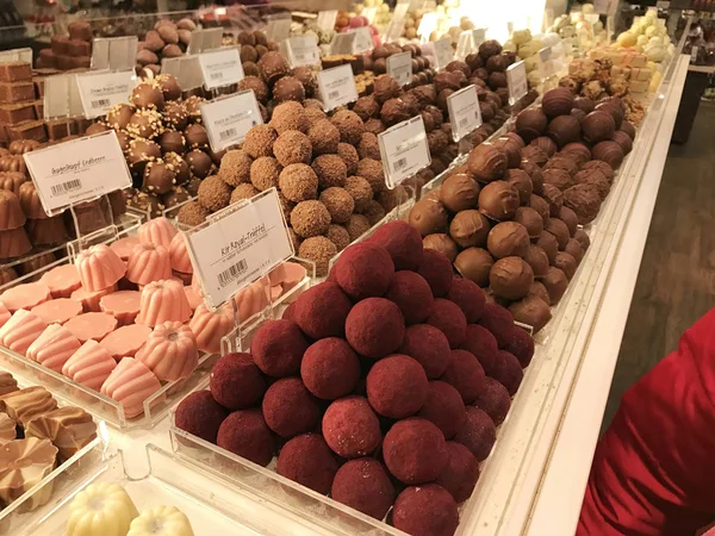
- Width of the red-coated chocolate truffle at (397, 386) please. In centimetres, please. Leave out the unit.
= 2.7
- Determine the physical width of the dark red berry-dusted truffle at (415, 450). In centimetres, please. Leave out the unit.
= 2.8
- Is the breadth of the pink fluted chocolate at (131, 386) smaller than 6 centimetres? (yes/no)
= yes
